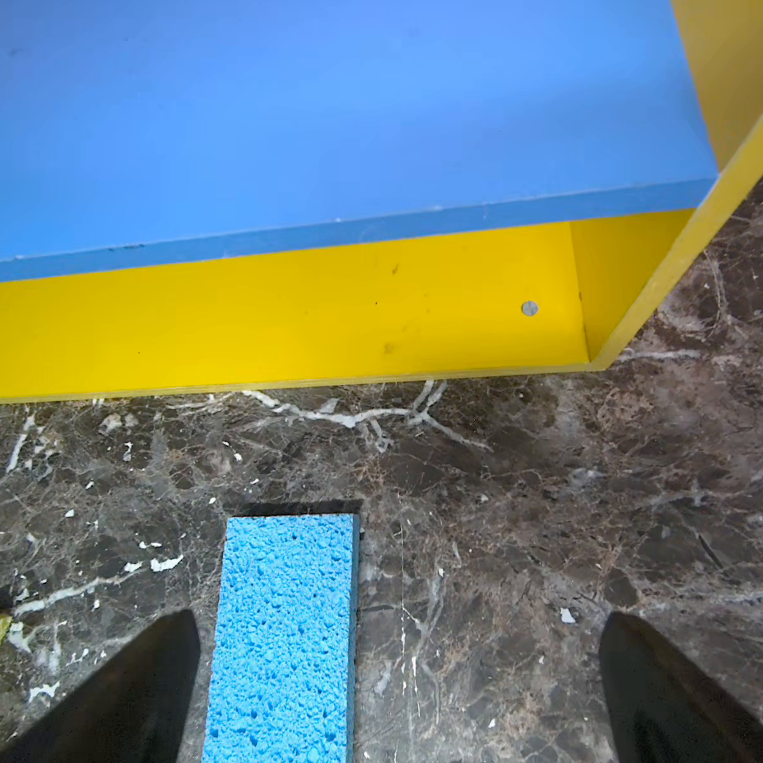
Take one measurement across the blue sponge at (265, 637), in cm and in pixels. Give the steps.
True span ≈ 7.7 cm
Endpoints: (215, 636), (353, 641)
Apparent span = sqrt((353 - 215)^2 + (641 - 636)^2) = 138 px
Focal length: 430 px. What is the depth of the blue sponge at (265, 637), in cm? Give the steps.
Depth = focal length * true span / apparent span = 430 * 7.7 / 138 = 24.0 cm
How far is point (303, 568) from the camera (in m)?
0.237
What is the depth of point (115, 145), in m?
0.166
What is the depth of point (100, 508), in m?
0.281
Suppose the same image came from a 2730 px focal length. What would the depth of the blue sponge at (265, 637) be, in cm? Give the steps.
Depth = focal length * true span / apparent span = 2730 * 7.7 / 138 = 152.3 cm
